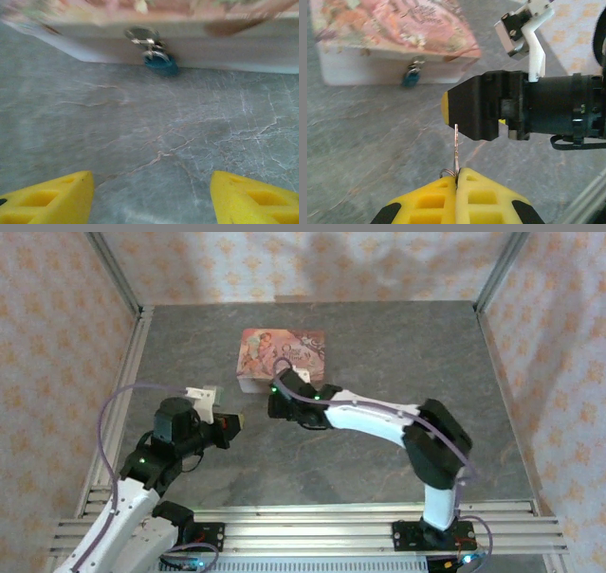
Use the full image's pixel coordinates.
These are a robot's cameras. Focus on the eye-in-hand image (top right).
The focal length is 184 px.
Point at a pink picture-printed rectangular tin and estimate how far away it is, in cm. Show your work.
Location: (396, 32)
Edge pixels: (316, 42), (477, 42)
Apparent size = 477 - 316 = 161 px
Physical size ≈ 24.2 cm
Depth = focal length · physical size / apparent size = 184 · 24.2 / 161 = 27.7 cm
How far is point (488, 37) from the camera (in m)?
0.537
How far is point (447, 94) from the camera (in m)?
0.184
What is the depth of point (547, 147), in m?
0.440
